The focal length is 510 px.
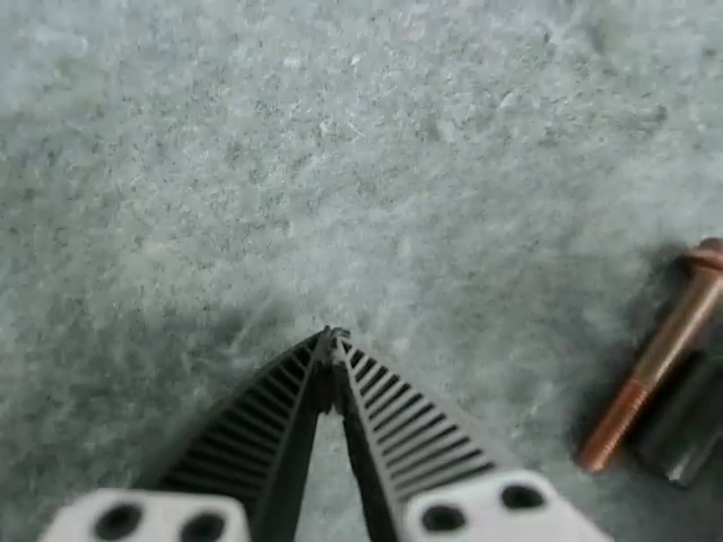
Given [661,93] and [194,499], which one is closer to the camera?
[194,499]

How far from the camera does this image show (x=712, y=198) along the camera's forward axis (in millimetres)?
155

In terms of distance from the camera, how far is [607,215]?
156 mm

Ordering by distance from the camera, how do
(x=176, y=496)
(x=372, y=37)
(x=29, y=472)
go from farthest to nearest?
1. (x=372, y=37)
2. (x=29, y=472)
3. (x=176, y=496)

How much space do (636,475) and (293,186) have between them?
131mm

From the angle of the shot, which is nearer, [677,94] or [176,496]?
[176,496]

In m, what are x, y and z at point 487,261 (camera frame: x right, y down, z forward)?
(0.039, -0.003, 0.155)

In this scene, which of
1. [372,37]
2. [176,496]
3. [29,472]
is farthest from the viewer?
[372,37]

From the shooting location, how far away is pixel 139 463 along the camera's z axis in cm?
15.0

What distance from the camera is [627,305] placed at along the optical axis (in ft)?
0.49

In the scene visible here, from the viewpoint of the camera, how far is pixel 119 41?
18.3cm

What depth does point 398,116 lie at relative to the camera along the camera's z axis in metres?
0.17

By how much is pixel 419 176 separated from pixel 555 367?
0.07 m

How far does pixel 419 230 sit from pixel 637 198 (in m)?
0.07

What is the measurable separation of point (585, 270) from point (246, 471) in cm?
11.4

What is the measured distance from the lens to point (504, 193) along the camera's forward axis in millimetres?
160

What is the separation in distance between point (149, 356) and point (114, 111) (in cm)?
8.6

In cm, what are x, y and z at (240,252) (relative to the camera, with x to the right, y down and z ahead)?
(-3.8, -0.6, 16.2)

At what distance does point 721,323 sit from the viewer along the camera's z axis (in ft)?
0.48

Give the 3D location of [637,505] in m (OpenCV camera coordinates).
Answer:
(0.075, 0.063, 0.138)

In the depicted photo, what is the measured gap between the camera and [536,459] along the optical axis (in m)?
0.14

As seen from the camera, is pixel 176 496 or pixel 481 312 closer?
pixel 176 496

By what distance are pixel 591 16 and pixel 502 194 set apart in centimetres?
7.1
